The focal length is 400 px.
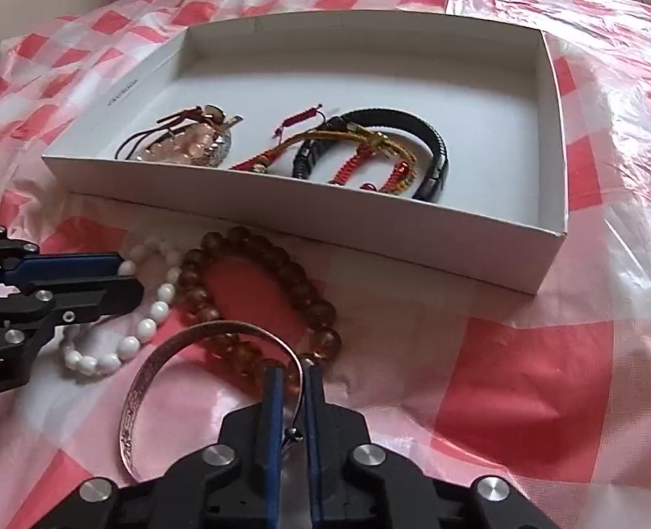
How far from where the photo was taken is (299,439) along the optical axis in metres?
0.113

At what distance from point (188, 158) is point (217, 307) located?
3.55 inches

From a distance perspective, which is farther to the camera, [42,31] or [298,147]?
[42,31]

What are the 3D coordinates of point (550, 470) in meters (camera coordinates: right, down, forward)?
(0.070, 0.061, 0.094)

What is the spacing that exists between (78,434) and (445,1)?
1.634 feet

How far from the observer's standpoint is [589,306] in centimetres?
11.7

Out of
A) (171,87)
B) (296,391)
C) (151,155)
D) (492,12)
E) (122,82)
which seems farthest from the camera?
(492,12)

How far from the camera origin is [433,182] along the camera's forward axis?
0.162 metres

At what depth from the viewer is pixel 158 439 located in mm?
113

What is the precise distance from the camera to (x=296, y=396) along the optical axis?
12.1 centimetres

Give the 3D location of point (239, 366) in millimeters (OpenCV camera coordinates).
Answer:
(-30, 36, 132)

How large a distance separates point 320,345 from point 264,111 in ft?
0.544

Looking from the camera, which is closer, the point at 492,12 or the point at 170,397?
the point at 170,397

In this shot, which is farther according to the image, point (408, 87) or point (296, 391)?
point (408, 87)

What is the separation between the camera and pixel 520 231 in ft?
0.379

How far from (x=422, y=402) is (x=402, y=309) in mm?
37

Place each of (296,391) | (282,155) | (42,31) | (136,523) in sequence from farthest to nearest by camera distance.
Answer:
(42,31), (282,155), (296,391), (136,523)

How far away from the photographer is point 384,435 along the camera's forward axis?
0.376 feet

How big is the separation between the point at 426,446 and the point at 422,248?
0.070 meters

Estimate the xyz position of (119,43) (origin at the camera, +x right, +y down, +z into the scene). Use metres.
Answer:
(-0.244, -0.275, 0.380)

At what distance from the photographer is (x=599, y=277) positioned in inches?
4.72

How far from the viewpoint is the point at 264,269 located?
6.43 inches

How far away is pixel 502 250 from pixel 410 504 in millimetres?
92
